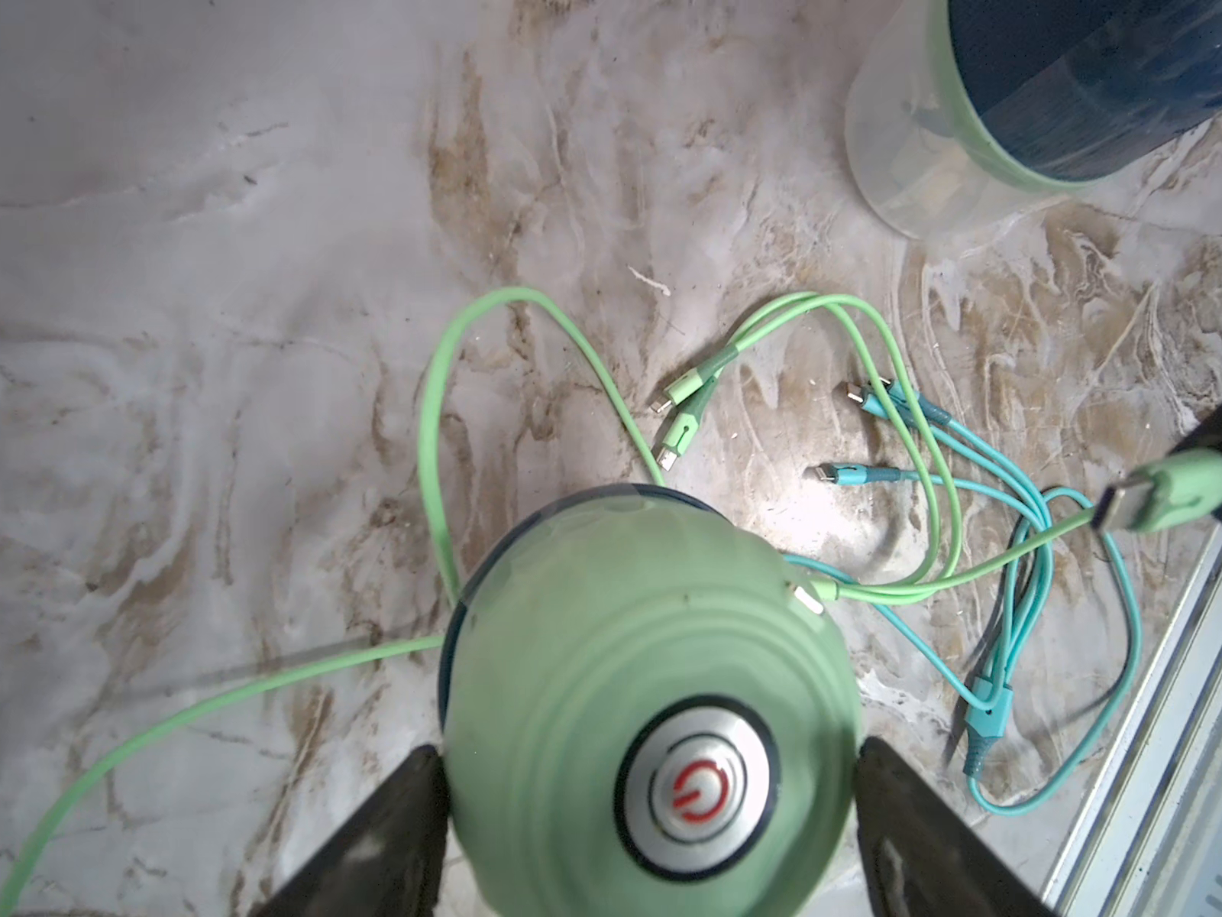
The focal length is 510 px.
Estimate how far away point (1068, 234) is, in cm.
23.8
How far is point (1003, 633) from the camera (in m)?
0.233
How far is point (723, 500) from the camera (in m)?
0.205
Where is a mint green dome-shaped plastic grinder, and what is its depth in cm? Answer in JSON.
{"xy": [653, 695], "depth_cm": 7.6}
